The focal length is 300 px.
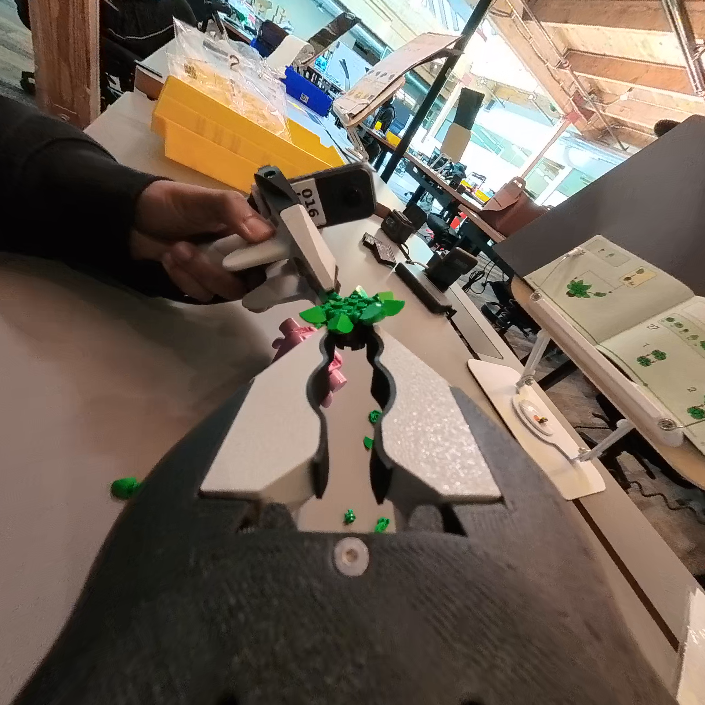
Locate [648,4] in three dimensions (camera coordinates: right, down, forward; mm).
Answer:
(3607, -4242, 3607)

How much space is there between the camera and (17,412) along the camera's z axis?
158mm

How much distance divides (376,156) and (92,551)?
5.052m

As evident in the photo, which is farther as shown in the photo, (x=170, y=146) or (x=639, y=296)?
(x=170, y=146)

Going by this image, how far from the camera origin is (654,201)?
37.6 cm

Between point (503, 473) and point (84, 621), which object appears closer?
point (84, 621)

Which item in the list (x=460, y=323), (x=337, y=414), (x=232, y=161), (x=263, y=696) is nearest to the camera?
(x=263, y=696)

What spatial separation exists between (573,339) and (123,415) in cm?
43.1

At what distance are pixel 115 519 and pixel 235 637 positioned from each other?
0.155 meters

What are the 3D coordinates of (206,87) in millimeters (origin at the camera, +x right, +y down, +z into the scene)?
(-235, -428, 477)

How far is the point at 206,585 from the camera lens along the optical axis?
0.046m

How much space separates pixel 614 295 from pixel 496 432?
39.6 centimetres

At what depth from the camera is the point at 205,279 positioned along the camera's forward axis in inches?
8.53

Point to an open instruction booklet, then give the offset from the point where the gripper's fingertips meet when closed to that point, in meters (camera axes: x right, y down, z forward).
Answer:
(610,324), offset (0.297, -0.018, 0.188)

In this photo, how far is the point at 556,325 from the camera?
1.196 feet

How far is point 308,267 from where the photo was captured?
15.5 cm

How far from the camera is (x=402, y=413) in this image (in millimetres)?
83

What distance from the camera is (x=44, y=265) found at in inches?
9.12

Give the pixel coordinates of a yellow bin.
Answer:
[228, 141]
